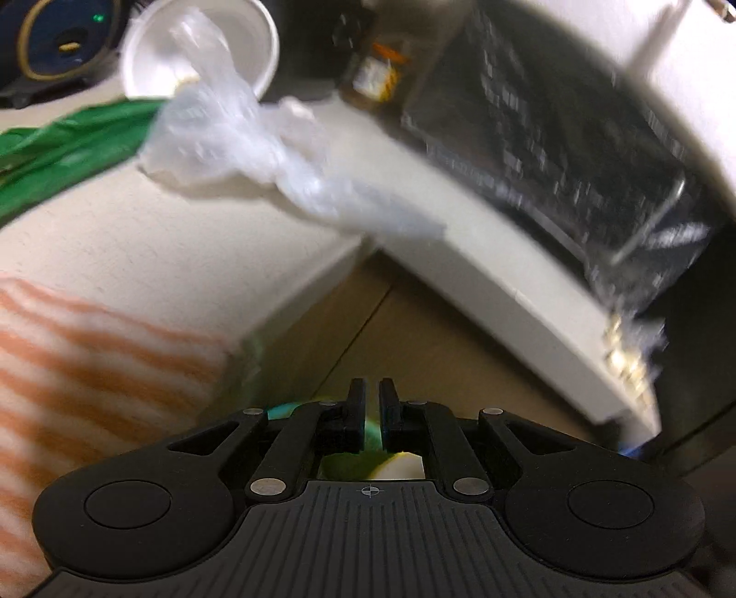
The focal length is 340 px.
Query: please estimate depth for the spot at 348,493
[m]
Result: 0.057 metres
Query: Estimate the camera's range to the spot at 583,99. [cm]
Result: 29.6 centimetres
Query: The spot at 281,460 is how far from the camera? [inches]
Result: 2.6 inches
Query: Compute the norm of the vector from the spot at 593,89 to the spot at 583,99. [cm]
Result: 2.0 centimetres
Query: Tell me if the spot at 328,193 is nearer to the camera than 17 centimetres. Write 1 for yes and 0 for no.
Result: 0
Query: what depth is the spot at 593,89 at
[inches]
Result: 11.0 inches
